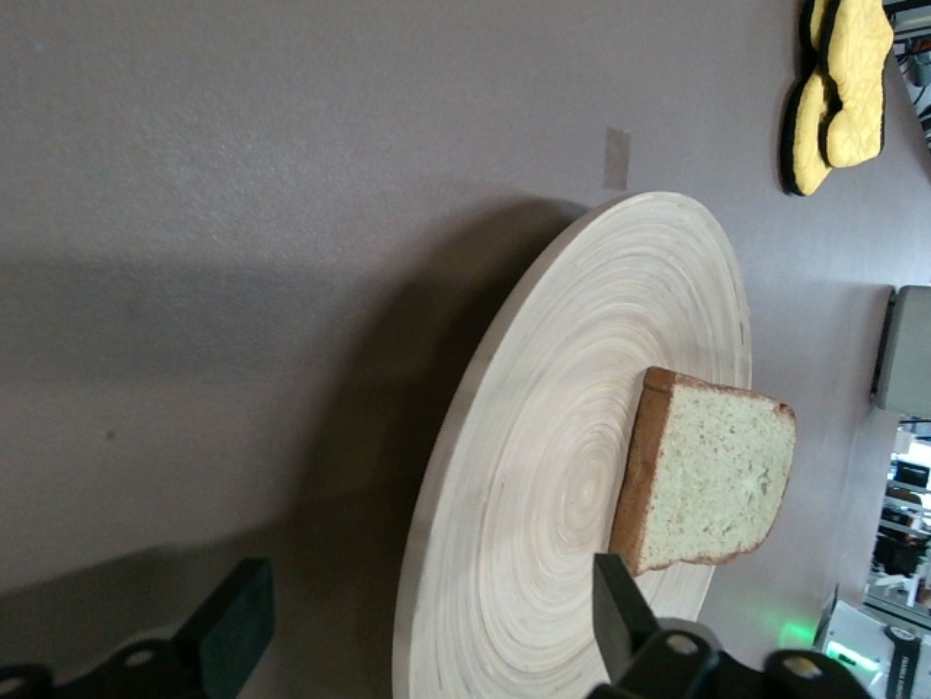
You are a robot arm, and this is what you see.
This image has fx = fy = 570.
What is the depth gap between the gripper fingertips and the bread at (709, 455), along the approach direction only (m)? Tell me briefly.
About 0.17 m, forward only.
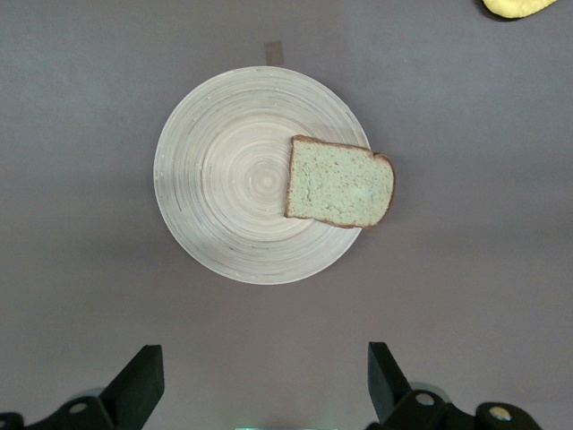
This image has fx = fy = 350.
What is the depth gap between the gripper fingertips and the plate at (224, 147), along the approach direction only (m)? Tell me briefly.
About 0.34 m, forward only.
